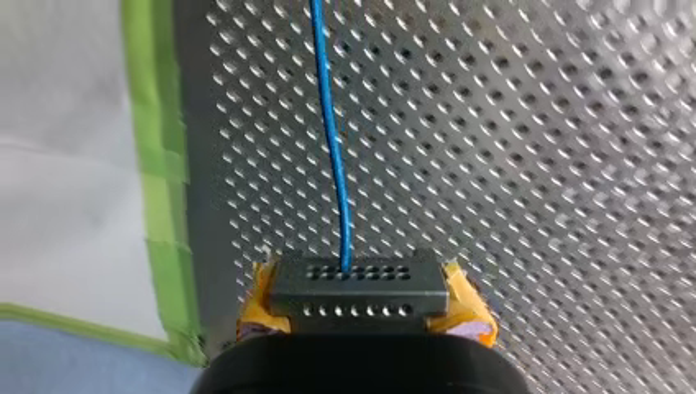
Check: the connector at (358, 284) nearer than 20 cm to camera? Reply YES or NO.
YES
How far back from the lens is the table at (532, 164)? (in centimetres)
The table at (532, 164) sits about 33.2 cm away.
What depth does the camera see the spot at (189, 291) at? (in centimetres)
Somewhere near 46.9 cm.
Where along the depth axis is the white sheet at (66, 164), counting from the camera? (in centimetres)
43.4 cm, roughly.
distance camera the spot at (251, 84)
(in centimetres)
Close to 35.1 cm.
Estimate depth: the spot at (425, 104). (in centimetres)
I'd estimate 32.9 cm.
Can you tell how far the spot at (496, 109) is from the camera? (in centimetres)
Roughly 32.0 cm from the viewpoint.
